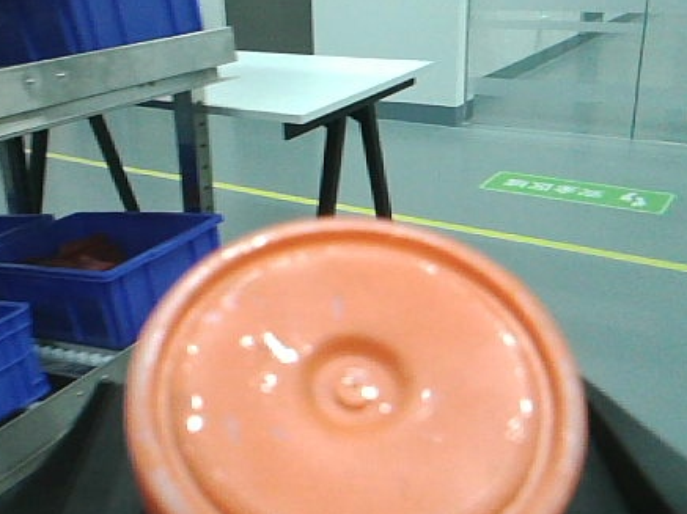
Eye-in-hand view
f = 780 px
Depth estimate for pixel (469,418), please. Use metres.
approx. 0.08 metres
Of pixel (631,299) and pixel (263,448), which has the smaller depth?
pixel (263,448)
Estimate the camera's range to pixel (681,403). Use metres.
approx. 1.87 metres
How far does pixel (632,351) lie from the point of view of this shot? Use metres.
approx. 2.09 metres
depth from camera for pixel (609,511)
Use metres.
approx. 0.09 metres
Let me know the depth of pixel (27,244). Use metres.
approx. 1.83 metres
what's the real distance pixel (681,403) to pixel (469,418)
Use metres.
approx. 1.98 metres
